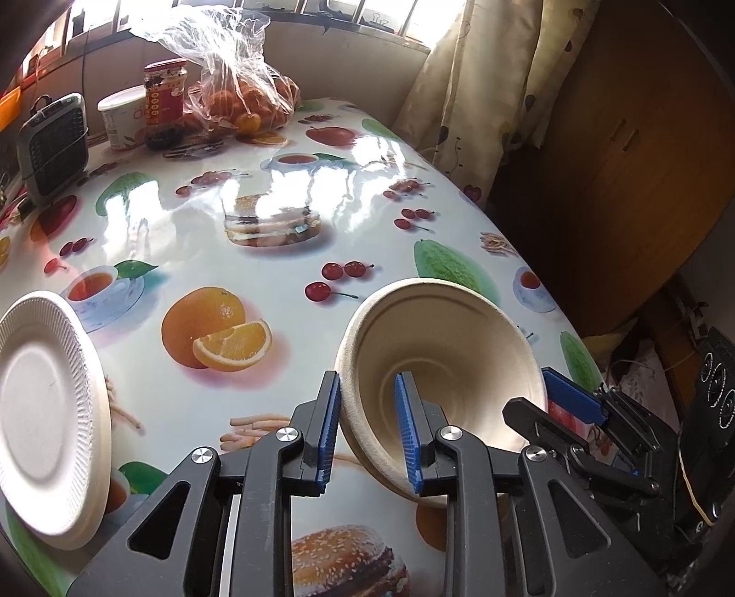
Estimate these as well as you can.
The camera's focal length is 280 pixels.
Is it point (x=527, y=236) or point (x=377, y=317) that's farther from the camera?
point (x=527, y=236)

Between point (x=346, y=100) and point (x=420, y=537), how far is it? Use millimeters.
737

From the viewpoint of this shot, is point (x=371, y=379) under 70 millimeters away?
no

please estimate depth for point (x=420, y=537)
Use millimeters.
133

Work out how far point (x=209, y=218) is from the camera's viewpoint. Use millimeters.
230

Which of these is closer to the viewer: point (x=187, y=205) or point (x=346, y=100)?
point (x=187, y=205)

